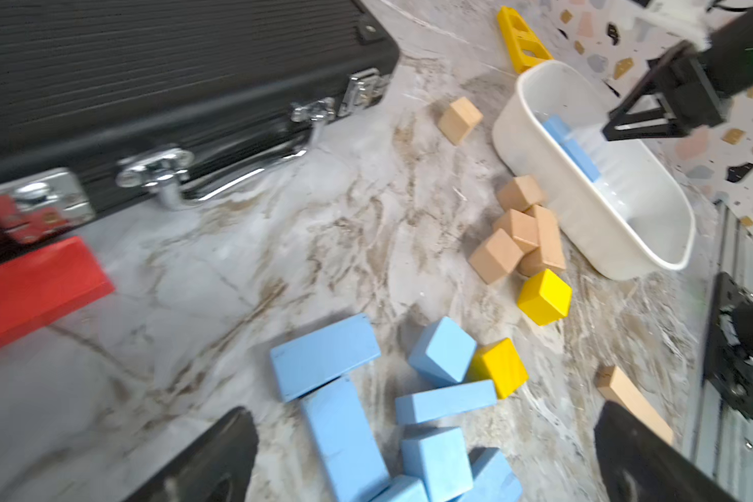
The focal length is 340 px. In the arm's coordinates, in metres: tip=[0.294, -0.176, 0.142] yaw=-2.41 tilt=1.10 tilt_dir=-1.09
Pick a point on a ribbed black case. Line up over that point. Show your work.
Ribbed black case: at (138, 30)
Spot straight below the gripper: (329, 441)
Gap right in the picture: about -0.143 m
Gap up in the picture: about 0.175 m
Picture right, in the arm's axes = (cos(yaw), sin(yaw)) = (cos(-2.41), sin(-2.41)) = (-0.744, -0.668)
Picture up, in the arm's axes = (-sin(yaw), cos(yaw)) = (0.668, -0.744)
Move = gap right * picture right + gap up * picture up = -0.143 * (-0.744, -0.668) + 0.175 * (0.668, -0.744) = (0.223, -0.035) m
Goal = tip + move = (0.294, -0.176) + (0.223, -0.035) = (0.517, -0.211) m
Length of the move = sqrt(0.223^2 + (-0.035)^2) = 0.226 m
Lined up to begin with (within 0.02 m)? 0.226 >= 0.02, so no
